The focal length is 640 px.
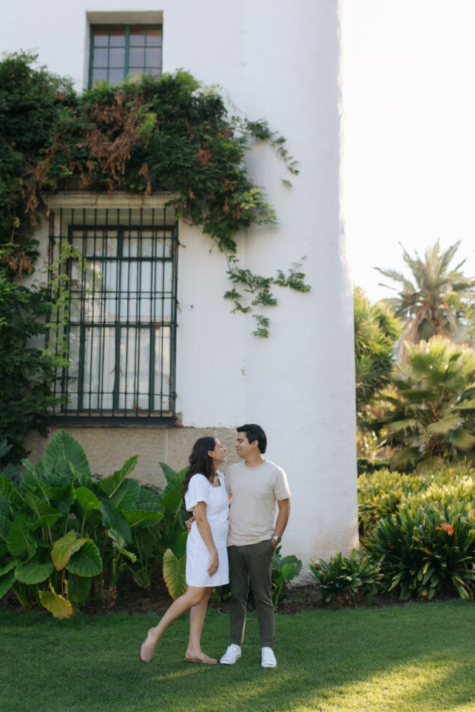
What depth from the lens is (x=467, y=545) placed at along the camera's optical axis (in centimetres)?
654

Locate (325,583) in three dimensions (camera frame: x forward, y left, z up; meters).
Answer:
(6.28, -0.86, -2.21)

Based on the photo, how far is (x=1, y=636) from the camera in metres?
5.21

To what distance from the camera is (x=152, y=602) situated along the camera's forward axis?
617 centimetres

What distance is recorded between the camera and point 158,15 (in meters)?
8.36

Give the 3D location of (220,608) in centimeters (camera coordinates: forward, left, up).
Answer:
(608, 16, -238)

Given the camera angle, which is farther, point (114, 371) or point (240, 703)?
point (114, 371)

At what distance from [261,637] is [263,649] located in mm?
83

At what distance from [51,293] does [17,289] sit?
1.36ft

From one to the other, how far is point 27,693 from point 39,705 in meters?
0.23

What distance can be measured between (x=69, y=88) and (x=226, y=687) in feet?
22.4

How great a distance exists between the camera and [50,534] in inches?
217

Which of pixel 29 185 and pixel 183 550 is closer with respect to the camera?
pixel 183 550

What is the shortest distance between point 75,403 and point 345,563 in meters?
3.68

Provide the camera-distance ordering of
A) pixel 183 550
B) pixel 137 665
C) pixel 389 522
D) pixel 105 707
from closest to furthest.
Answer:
pixel 105 707 → pixel 137 665 → pixel 183 550 → pixel 389 522

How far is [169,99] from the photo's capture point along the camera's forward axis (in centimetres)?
765

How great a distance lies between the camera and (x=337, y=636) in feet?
17.5

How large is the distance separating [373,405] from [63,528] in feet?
36.3

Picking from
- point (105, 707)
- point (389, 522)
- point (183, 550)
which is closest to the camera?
point (105, 707)

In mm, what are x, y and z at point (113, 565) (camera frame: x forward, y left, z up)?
(5819, 1121, -1890)

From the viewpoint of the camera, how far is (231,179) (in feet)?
24.6

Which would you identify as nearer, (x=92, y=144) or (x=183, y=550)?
(x=183, y=550)

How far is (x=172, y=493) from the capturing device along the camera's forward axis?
19.8 ft
